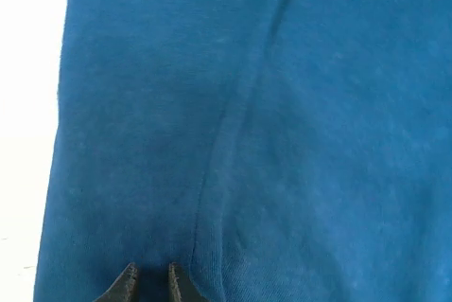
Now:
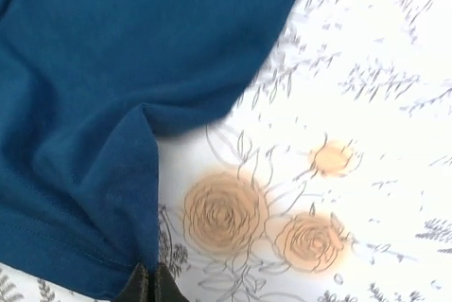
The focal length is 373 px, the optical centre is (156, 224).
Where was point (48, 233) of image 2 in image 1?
out of view
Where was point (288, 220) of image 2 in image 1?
out of view
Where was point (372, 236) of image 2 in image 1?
out of view
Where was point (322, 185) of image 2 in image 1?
out of view
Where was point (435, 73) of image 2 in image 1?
out of view
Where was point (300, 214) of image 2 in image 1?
out of view
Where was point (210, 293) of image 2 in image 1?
out of view
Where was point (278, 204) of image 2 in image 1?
out of view
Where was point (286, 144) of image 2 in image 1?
out of view
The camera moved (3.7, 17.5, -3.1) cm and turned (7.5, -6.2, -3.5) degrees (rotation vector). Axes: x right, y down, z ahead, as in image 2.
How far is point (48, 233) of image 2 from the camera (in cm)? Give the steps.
In image 1: out of view, so can't triangulate
Depth ≈ 19.5 cm
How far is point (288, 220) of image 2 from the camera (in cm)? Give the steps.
In image 1: out of view, so can't triangulate
Depth ≈ 16.9 cm
